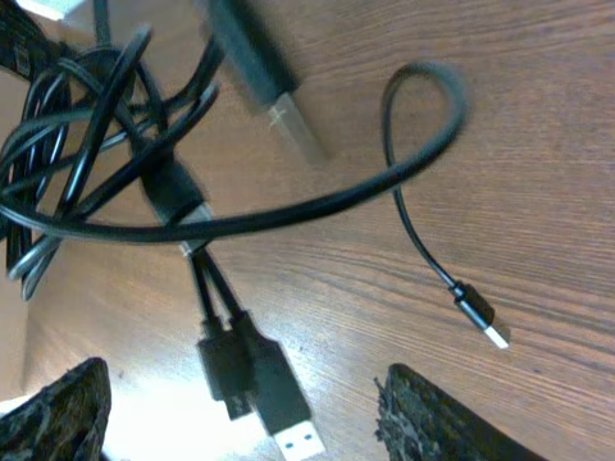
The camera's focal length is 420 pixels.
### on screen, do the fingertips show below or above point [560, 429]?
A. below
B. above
B

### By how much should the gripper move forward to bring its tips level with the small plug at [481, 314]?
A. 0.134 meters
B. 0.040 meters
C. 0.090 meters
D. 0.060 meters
A

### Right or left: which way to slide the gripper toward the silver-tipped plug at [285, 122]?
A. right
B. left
A

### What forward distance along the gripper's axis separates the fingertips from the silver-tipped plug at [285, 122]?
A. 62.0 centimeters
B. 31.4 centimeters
B

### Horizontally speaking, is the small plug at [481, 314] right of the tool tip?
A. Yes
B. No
A

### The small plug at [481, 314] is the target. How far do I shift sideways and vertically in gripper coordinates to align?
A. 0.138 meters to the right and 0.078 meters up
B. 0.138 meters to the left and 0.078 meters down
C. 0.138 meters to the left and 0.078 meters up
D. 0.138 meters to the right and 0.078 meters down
D

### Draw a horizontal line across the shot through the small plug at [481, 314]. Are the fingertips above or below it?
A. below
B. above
A

